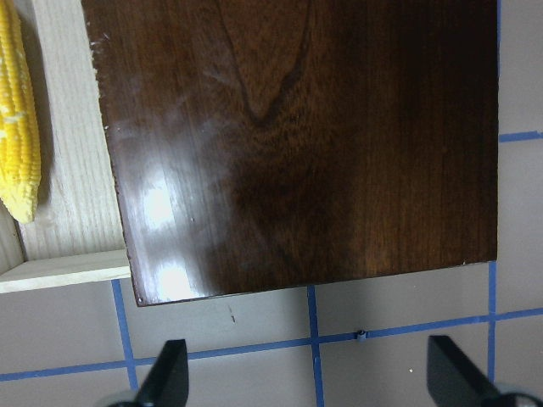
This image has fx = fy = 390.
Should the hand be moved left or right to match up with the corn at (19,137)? Left.
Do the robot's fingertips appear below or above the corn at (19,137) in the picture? Below.
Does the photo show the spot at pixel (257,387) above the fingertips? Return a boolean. False.
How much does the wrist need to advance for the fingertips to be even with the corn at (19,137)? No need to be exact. ~9 in.
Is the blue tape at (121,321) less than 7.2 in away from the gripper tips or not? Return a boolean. False
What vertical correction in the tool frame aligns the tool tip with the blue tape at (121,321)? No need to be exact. 5 in down.
